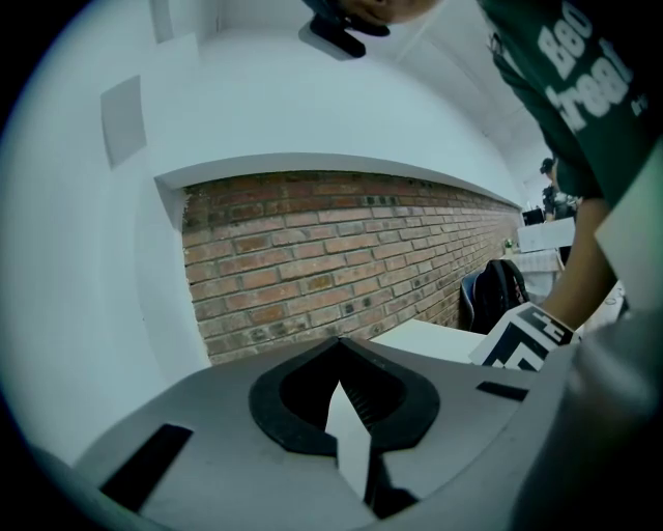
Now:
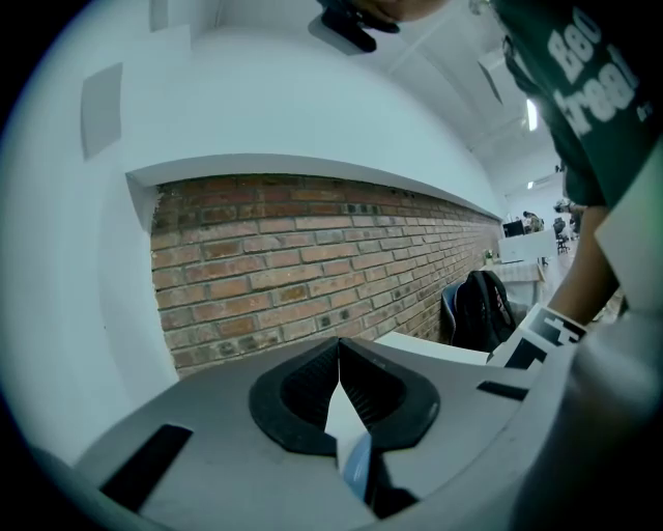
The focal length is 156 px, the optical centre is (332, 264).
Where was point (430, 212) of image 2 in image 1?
[447, 201]
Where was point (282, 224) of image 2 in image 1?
[306, 218]
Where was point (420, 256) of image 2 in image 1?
[438, 245]
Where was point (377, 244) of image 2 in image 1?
[396, 234]
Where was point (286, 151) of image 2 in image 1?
[307, 150]
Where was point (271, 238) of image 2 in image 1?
[297, 231]
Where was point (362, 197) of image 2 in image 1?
[380, 189]
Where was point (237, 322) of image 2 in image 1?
[268, 309]
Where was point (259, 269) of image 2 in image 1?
[287, 260]
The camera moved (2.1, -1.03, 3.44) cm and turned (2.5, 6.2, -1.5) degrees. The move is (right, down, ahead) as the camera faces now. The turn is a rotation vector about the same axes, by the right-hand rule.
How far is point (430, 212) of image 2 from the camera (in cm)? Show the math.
In image 1: (447, 201)
Lens distortion: too large to triangulate
Estimated depth ≈ 95.8 cm
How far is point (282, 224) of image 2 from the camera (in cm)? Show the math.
In image 1: (306, 218)
Lens distortion: small
With the camera's turn undone = (306, 218) rotated by (-2.5, -6.2, 1.5) degrees = (290, 223)
Disparity in x = 290 - 282 = 8 px, too small to triangulate
Estimated depth ≈ 51.2 cm
